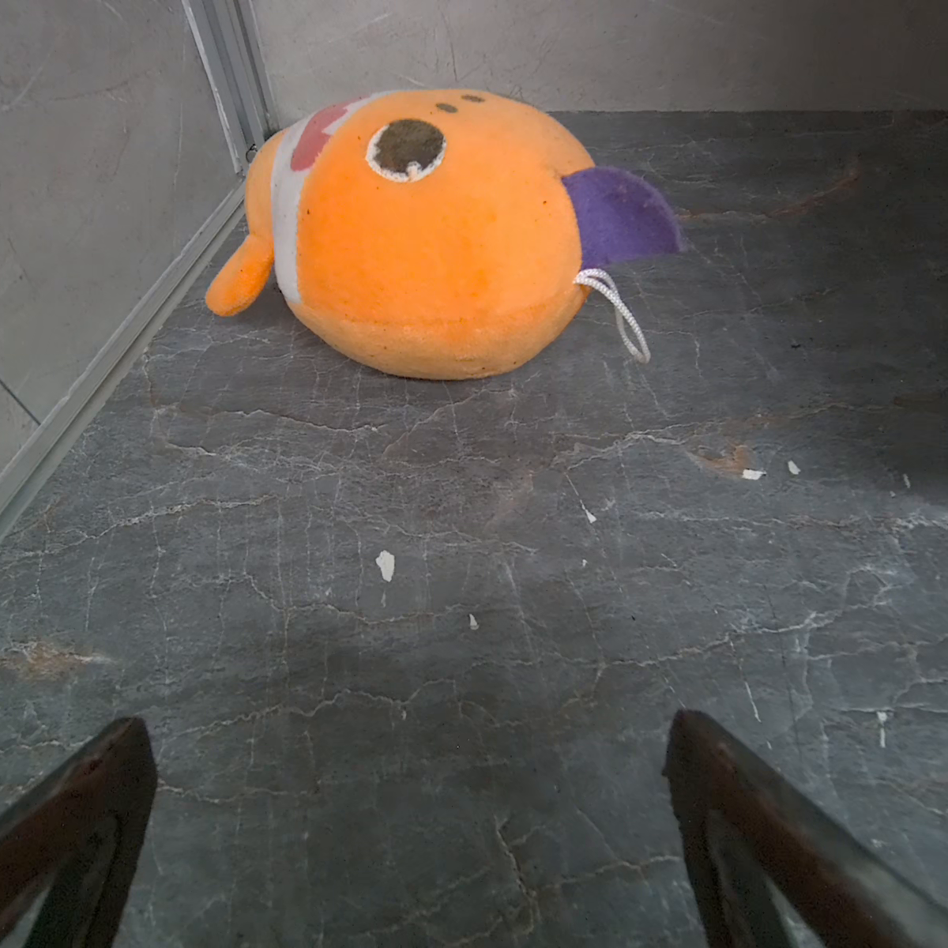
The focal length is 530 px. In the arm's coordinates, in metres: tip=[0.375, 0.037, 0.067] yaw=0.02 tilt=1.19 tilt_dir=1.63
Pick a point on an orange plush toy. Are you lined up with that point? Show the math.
Orange plush toy: at (420, 238)
Going straight down, the gripper lands at: (428, 812)
Offset right in the picture ≈ 0.006 m
Offset up in the picture ≈ 0.120 m
Picture right, in the arm's axes = (cos(yaw), sin(yaw)) = (cos(0.02), sin(0.02)) = (1.000, 0.020)
Picture up, in the arm's axes = (-sin(yaw), cos(yaw)) = (-0.020, 1.000)
Move = offset right × picture right + offset up × picture up = 0.006 × (1.000, 0.020) + 0.120 × (-0.020, 1.000) = (0.004, 0.120) m
Goal = tip + move = (0.375, 0.037) + (0.004, 0.120) = (0.379, 0.157) m
Length of the move = √(0.004² + 0.120²) = 0.120 m
Lined up (within 0.02 m)? 0.120 ≥ 0.02, so no
